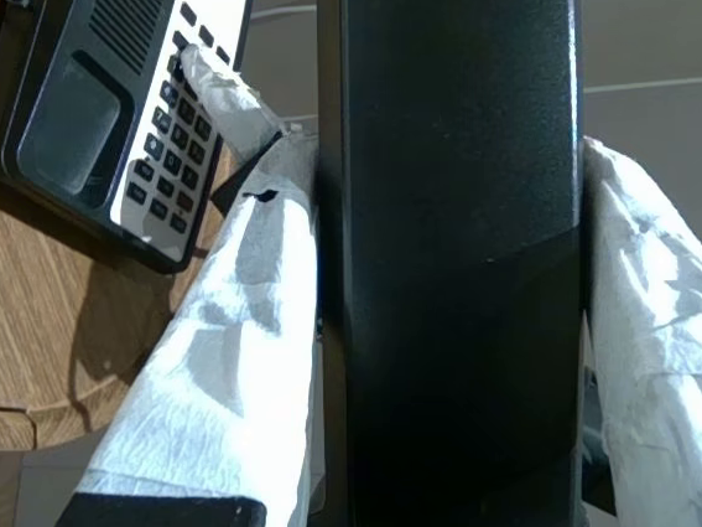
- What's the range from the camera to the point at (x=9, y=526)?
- 1.213 metres
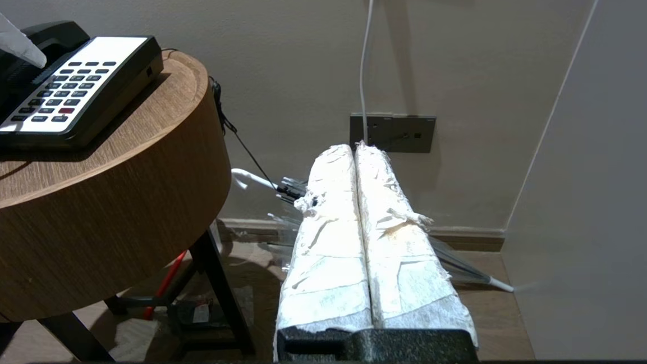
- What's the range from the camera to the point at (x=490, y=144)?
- 0.786 metres
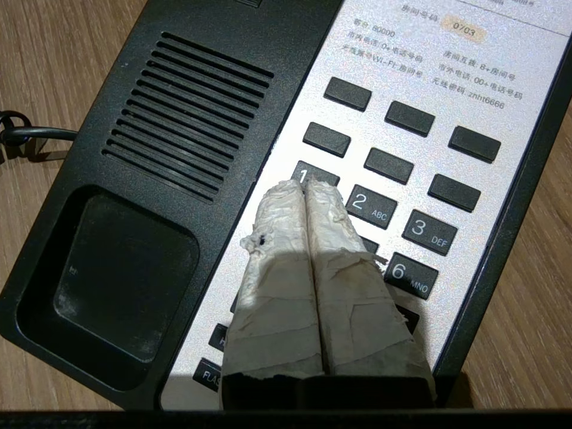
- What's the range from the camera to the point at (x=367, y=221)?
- 0.124 metres
